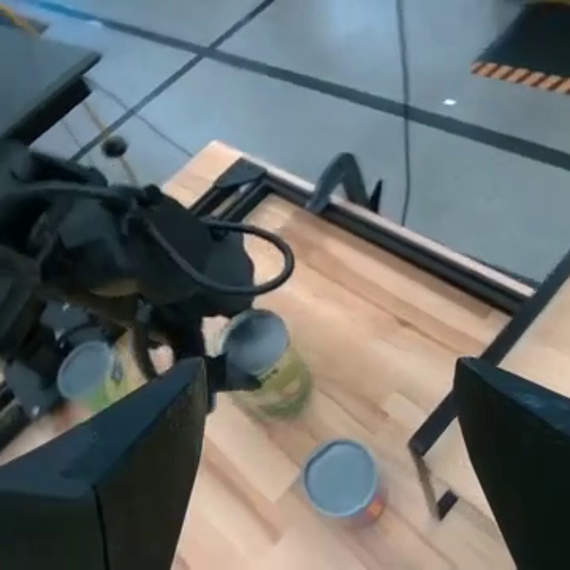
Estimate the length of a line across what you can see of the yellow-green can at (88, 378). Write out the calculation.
Physical size ≈ 6.7 cm
Opposite edges: (64, 395), (119, 358)
Size in pixels = sqrt((119 - 64)^2 + (395 - 358)^2) = 66 px
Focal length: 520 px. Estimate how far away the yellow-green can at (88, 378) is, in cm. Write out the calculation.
Distance from the camera = focal length * physical size / size in pixels = 520 * 6.7 / 66 = 52.8 cm
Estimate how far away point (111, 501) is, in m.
0.062
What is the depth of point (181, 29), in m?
3.204
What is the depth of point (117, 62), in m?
3.212
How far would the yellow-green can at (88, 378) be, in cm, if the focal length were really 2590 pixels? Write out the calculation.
Distance from the camera = focal length * physical size / size in pixels = 2590 * 6.7 / 66 = 262.9 cm
